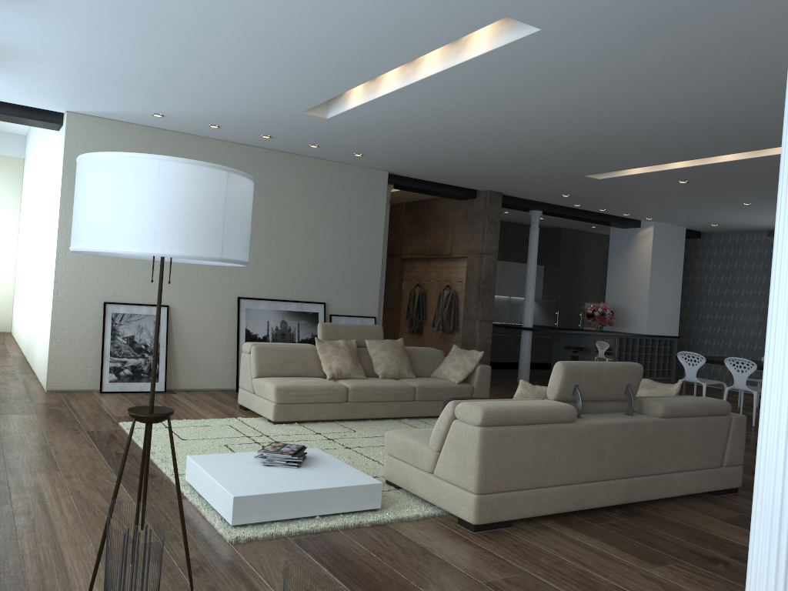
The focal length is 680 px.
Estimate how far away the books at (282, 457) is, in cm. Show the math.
Opposite edges: (263, 457), (306, 454)
Actual size ≈ 27.7 cm
Apparent size = √((306 - 263)² + (457 - 454)²) = 43 px
Depth = focal length · actual size / apparent size = 680 · 27.7 / 43 = 438.0 cm
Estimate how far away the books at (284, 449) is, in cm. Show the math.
Opposite edges: (262, 447), (304, 450)
Actual size ≈ 26.4 cm
Apparent size = √((304 - 262)² + (450 - 447)²) = 42 px
Depth = focal length · actual size / apparent size = 680 · 26.4 / 42 = 427.4 cm
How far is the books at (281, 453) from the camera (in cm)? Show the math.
Opposite edges: (258, 451), (304, 451)
Actual size ≈ 29.2 cm
Apparent size = 304 - 258 = 46 px
Depth = focal length · actual size / apparent size = 680 · 29.2 / 46 = 431.7 cm
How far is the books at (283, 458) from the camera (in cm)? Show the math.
Opposite edges: (254, 457), (305, 457)
Actual size ≈ 32.4 cm
Apparent size = 305 - 254 = 51 px
Depth = focal length · actual size / apparent size = 680 · 32.4 / 51 = 432.0 cm
